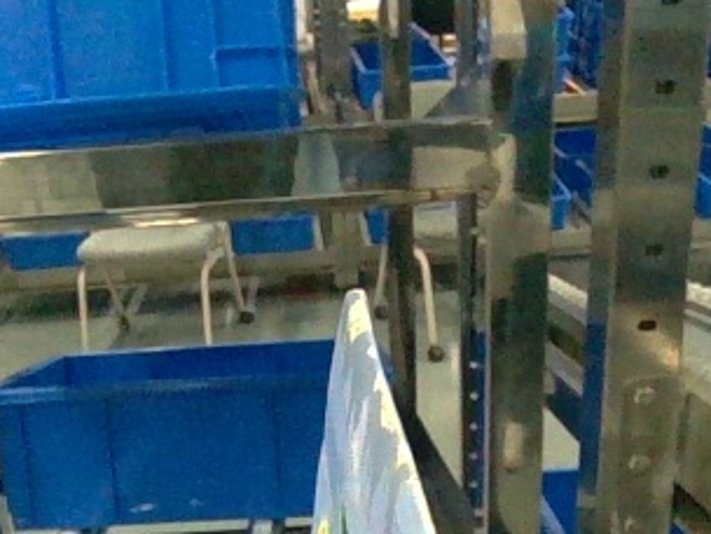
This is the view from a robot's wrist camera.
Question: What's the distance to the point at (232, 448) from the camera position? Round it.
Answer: The camera is 106 centimeters from the point at (232, 448).

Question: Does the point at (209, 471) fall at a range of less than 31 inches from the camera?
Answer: no

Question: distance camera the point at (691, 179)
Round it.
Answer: The camera is 60 centimeters from the point at (691, 179).

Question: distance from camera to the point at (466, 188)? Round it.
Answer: The depth is 57 centimeters.

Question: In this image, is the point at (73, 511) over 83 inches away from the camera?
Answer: no

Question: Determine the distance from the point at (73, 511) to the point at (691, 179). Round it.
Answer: That's roughly 78 centimeters.

